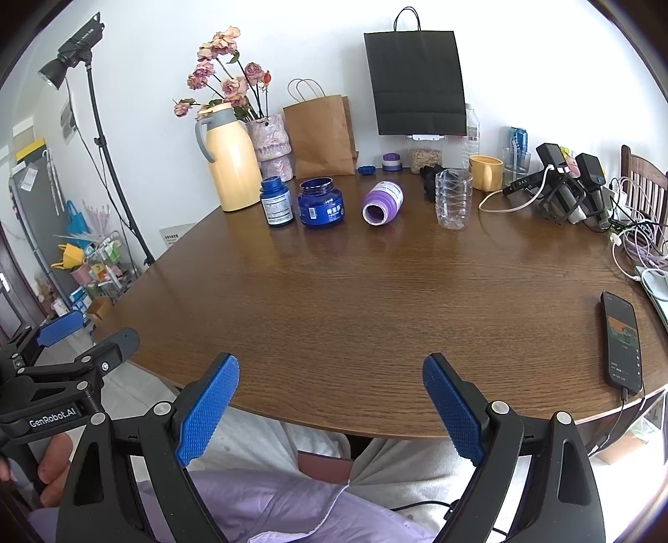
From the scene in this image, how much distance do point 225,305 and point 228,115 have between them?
1.735 ft

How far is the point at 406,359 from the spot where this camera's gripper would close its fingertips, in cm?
13.1

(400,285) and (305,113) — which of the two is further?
(305,113)

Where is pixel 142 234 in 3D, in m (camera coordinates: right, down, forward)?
(-1.207, -0.314, 1.307)

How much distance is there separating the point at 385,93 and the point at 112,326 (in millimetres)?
834

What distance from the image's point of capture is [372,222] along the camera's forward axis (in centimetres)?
43.0

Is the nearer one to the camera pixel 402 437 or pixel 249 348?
pixel 402 437

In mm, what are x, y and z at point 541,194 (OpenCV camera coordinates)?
(479, -202, 411)

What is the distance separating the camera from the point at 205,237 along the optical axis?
1.837ft

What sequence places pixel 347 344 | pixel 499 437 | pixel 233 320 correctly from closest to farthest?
pixel 499 437, pixel 347 344, pixel 233 320

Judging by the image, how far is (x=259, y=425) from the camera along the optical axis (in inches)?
14.46

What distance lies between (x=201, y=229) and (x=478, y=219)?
2.159ft

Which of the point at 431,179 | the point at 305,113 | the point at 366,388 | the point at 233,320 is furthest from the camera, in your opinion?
the point at 305,113

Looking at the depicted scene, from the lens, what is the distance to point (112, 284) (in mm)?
1395

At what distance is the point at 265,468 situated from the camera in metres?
0.285

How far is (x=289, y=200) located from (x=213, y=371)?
46.1 centimetres

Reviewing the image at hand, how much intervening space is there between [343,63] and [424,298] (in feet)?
2.475

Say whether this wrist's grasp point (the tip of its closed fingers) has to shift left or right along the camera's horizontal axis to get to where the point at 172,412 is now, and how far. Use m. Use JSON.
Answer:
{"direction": "left", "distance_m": 0.053}

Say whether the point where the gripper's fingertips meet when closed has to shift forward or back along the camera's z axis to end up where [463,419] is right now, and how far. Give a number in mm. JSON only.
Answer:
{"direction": "back", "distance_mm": 61}

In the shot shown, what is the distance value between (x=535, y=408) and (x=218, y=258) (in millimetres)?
526

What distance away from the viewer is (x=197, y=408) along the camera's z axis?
0.070 m

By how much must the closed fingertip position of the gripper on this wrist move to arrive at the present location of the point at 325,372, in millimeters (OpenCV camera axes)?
(-6, 49, 108)

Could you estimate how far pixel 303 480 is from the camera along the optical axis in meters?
0.215

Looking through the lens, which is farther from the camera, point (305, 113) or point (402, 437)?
point (305, 113)

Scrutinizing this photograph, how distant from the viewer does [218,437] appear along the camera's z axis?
32.1 centimetres

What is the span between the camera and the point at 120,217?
125.0 cm

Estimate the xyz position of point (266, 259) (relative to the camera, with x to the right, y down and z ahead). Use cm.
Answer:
(-10.9, -4.0, 42.3)
